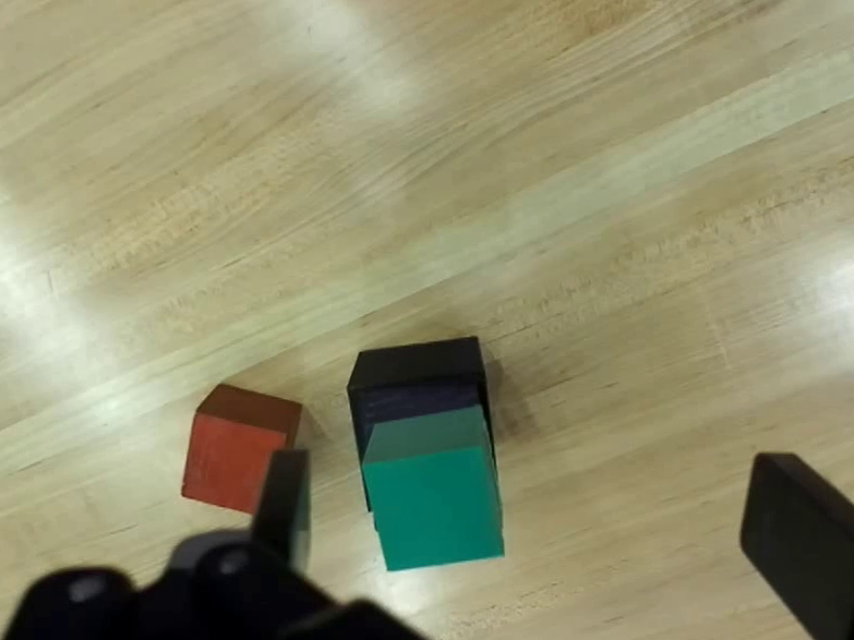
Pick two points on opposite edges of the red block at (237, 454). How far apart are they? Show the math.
Actual span ≈ 6.6 cm
Endpoints: (224, 507), (254, 392)
Apparent span = √((254 − 224)² + (507 − 392)²) = 119 px
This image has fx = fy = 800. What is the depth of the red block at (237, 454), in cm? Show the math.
Distance from the camera = focal length × actual span ÷ apparent span = 800 × 6.6 ÷ 119 = 44.4 cm
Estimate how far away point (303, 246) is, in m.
0.43
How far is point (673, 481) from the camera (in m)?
0.45
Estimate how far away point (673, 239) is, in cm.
41.2
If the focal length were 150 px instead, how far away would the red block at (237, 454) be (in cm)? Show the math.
Distance from the camera = focal length × actual span ÷ apparent span = 150 × 6.6 ÷ 119 = 8.3 cm
